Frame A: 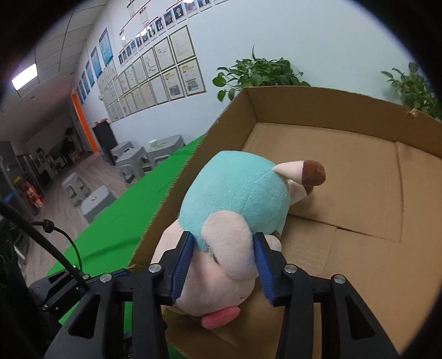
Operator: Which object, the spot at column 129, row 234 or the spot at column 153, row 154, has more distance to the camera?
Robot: The spot at column 153, row 154 is the farther one.
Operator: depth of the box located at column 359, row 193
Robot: It's about 0.169 m away.
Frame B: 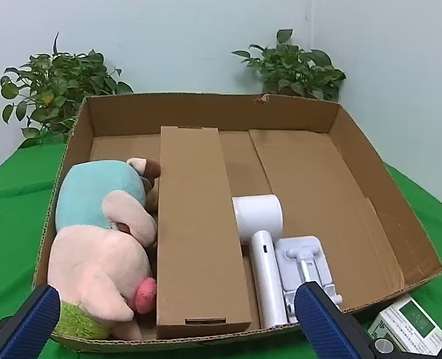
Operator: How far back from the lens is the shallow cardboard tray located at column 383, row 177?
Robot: Depth: 0.398 m.
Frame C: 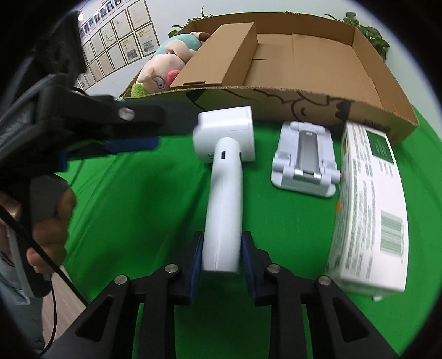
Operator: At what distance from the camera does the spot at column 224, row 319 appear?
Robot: Its depth is about 0.115 m.
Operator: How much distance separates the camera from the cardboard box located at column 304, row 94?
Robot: Maybe 0.163 m.
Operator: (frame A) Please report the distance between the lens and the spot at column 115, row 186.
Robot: Roughly 2.262 m from the viewpoint.
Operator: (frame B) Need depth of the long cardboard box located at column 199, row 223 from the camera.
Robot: It's about 0.283 m away.
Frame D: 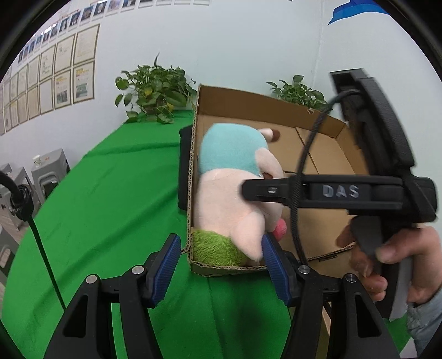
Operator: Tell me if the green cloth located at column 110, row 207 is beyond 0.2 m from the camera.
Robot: yep
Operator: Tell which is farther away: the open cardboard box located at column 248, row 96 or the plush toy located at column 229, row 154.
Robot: The open cardboard box is the more distant one.
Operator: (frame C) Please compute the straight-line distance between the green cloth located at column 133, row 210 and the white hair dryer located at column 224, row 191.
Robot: Best guess: 0.128 m.
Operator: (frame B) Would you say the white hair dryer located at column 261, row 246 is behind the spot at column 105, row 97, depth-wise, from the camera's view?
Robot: nope
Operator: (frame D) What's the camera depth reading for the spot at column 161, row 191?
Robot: About 0.307 m.
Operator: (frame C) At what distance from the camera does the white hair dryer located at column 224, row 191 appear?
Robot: Around 0.135 m.
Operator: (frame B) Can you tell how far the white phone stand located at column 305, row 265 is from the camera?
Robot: I'd estimate 0.313 m.
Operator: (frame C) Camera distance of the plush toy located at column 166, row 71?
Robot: Approximately 0.230 m.
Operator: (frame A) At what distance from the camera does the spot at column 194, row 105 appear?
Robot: Depth: 1.387 m.
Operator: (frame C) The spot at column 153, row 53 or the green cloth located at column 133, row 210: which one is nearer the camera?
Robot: the green cloth located at column 133, row 210
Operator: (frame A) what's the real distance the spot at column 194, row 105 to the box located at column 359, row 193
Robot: I'd say 1.502 m.
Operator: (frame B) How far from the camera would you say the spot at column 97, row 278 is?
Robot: I'd estimate 0.199 m.
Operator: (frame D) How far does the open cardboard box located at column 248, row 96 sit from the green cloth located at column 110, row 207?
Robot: Looks like 0.367 m.
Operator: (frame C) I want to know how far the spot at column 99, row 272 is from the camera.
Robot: Estimated at 0.150 m.
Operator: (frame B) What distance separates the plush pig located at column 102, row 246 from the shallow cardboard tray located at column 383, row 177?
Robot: Around 0.403 m, point to point.
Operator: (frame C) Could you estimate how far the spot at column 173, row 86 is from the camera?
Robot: Around 0.220 m.
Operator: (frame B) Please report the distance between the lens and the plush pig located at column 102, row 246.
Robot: Depth: 0.219 m.
